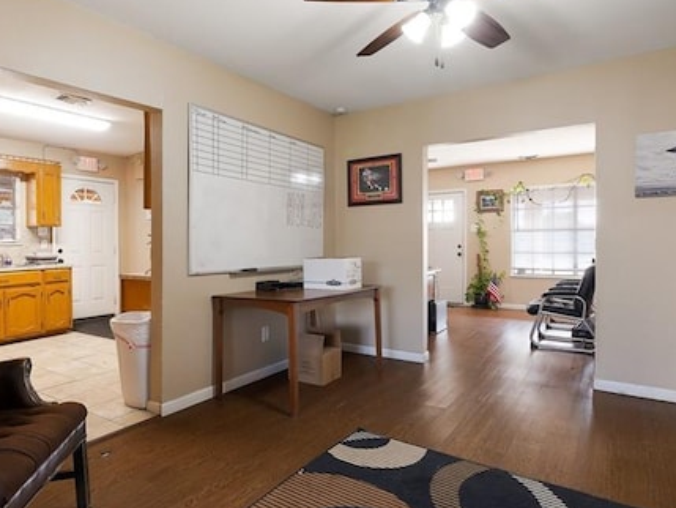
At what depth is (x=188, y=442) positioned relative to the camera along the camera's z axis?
2.43 m

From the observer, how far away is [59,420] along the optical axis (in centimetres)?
151

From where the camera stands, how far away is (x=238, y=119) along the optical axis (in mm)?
3426

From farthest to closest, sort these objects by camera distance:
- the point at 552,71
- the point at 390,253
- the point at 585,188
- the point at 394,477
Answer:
the point at 585,188
the point at 390,253
the point at 552,71
the point at 394,477

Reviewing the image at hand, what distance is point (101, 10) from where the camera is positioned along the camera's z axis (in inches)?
92.6

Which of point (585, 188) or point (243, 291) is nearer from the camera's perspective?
point (243, 291)

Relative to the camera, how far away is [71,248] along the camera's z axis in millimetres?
5806

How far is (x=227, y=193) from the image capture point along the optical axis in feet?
10.8

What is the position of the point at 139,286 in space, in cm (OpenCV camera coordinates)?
(-275, 45, 569)

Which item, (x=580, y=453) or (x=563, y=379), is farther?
(x=563, y=379)

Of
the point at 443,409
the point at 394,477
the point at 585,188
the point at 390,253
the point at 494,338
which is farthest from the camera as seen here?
the point at 585,188

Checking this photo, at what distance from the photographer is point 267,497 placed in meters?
1.94

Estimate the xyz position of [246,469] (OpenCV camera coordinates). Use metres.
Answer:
(-0.47, 1.09, 2.18)

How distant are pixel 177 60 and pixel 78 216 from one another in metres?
4.10

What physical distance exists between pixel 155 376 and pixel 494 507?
2063 mm

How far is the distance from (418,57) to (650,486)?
2828 millimetres

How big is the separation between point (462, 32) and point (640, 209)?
2.10 meters

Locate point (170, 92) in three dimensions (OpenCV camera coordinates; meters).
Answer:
(-1.15, -1.10, 2.83)

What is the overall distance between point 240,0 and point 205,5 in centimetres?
21

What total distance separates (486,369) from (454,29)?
2.96 meters

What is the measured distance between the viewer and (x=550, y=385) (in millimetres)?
3751

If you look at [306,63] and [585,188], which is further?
[585,188]

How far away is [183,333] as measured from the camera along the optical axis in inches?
115
